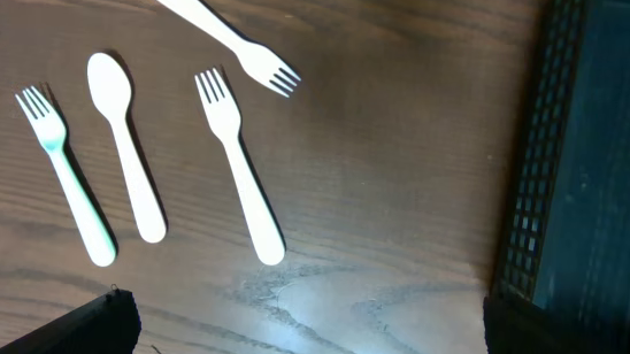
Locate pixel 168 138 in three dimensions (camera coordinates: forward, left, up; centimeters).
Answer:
(30.7, 12.2, 3.2)

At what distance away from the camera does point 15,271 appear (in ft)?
1.033

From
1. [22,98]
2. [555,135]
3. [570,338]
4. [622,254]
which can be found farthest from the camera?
[22,98]

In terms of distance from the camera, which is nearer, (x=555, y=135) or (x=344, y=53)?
(x=555, y=135)

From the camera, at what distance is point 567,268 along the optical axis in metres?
0.283

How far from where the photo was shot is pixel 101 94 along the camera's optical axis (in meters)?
0.307

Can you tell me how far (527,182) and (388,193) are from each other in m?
0.098

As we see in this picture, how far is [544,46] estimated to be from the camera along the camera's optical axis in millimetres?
278

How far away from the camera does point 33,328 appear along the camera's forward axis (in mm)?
314

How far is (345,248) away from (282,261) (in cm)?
5.2

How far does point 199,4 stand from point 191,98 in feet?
0.256

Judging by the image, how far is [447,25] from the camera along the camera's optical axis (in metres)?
0.294

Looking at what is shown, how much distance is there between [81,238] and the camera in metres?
0.311

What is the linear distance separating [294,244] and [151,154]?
14.1 cm

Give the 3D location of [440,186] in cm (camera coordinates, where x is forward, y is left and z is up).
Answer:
(29.4, -9.8, -0.8)

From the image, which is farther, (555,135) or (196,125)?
(196,125)

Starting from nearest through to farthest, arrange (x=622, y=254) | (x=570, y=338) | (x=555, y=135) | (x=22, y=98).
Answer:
1. (x=570, y=338)
2. (x=555, y=135)
3. (x=622, y=254)
4. (x=22, y=98)

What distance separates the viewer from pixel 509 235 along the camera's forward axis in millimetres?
278

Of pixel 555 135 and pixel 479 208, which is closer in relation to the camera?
pixel 555 135

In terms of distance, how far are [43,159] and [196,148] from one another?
0.137 metres

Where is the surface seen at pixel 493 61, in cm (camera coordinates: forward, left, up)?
(29.2, -13.9, 9.0)

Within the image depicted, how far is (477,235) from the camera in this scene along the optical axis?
0.292 meters

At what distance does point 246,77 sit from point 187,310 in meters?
0.198
